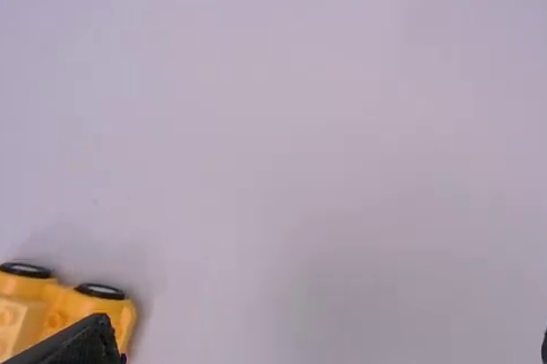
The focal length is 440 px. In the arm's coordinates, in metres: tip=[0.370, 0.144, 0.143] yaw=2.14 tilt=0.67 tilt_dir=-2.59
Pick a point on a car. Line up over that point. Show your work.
Car: at (49, 319)
Where the gripper would land: (328, 295)
Error right in the image ≈ -0.155 m
Error up in the image ≈ -0.011 m
Image right, in the arm's axes = (cos(yaw), sin(yaw)) = (cos(2.14), sin(2.14)) = (-0.539, 0.842)
Image up, in the arm's axes = (-sin(yaw), cos(yaw)) = (-0.842, -0.539)
Move = error right × image right + error up × image up = -0.155 × (-0.539, 0.842) + (-0.011) × (-0.842, -0.539) = (0.093, -0.125) m
Target = tip + move = (0.370, 0.144) + (0.093, -0.125) = (0.463, 0.019) m
Distance to move = √(0.093² + (-0.125)²) = 0.156 m
Lined up already (within 0.02 m)? 0.156 ≥ 0.02, so no
